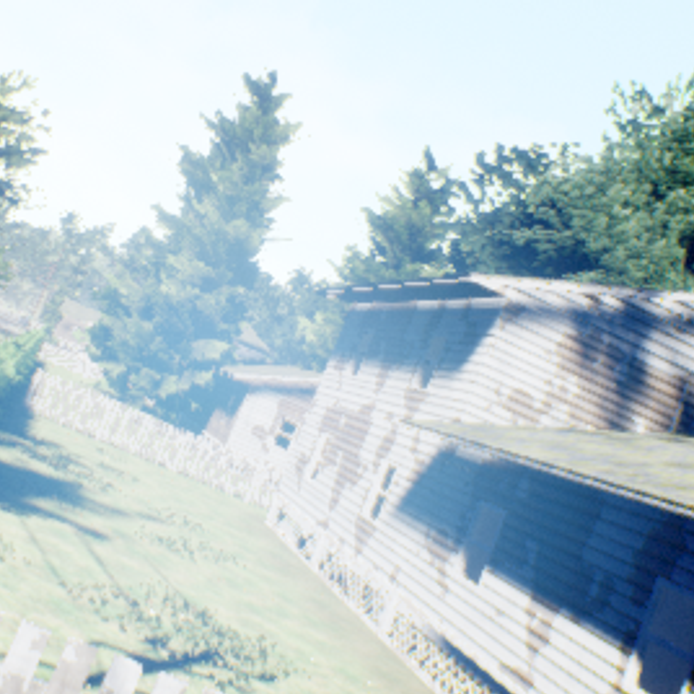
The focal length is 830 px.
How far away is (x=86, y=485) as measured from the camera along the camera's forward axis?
20.8 metres

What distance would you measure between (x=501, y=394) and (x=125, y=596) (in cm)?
996

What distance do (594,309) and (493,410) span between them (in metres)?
3.47

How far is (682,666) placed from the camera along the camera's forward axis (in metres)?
21.5

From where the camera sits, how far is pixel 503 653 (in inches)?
594

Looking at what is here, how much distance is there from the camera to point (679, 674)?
21.5 metres

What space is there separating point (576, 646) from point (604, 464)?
2.74 meters

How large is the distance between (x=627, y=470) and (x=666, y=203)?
83.7 feet

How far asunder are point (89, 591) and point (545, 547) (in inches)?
302

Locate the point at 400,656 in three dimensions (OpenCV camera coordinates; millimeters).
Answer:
(913, 6213, 18015)

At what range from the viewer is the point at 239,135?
56737 millimetres

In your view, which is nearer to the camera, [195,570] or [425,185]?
[195,570]

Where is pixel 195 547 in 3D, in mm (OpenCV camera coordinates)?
(-3630, 4592, 19470)

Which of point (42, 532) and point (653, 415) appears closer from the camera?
point (42, 532)

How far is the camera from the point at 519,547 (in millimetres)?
15823

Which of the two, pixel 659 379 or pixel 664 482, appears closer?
pixel 664 482

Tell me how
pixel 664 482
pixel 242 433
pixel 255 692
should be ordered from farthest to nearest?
pixel 242 433
pixel 664 482
pixel 255 692

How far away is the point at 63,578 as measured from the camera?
12590mm

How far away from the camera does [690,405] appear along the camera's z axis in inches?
844

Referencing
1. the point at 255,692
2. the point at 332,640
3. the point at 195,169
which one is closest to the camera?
the point at 255,692

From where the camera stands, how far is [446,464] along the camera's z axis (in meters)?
19.2

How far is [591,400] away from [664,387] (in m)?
1.93

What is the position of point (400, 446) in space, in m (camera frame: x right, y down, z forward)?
(1.16, 2.39, 21.59)
